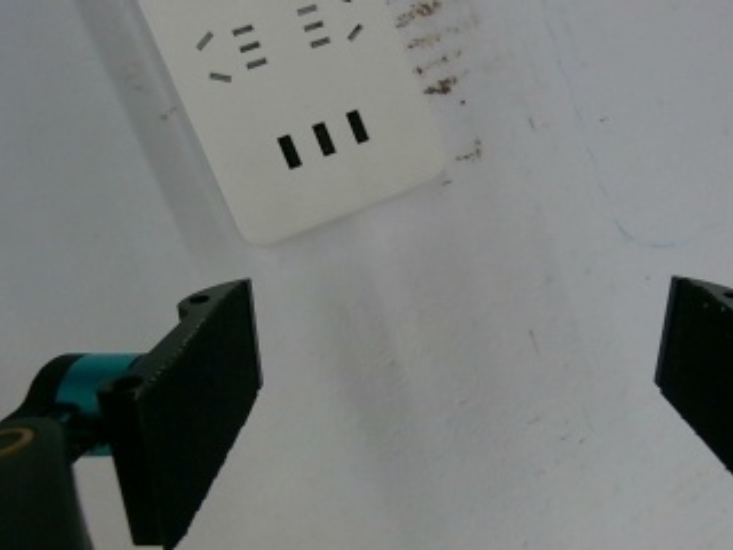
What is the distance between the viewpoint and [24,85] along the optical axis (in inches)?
7.94

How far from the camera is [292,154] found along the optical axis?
18.8 centimetres

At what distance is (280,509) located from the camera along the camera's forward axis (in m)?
0.222

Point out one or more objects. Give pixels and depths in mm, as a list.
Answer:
- power strip (298, 127): 188 mm

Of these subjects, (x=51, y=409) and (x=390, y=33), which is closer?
(x=51, y=409)

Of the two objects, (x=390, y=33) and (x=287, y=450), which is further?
(x=287, y=450)

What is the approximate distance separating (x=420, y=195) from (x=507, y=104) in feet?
0.199

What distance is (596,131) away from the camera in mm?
235

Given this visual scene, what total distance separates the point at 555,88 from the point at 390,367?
15.4cm

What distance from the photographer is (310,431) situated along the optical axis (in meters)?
0.222

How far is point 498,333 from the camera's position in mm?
232

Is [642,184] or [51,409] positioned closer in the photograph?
[51,409]

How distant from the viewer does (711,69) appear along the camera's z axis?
0.243 meters

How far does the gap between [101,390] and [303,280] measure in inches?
6.09

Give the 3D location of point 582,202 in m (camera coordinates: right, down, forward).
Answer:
(0.106, -0.035, 0.235)

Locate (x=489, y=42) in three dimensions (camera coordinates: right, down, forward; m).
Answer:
(0.057, -0.108, 0.226)

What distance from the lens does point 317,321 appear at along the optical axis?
22.1 centimetres
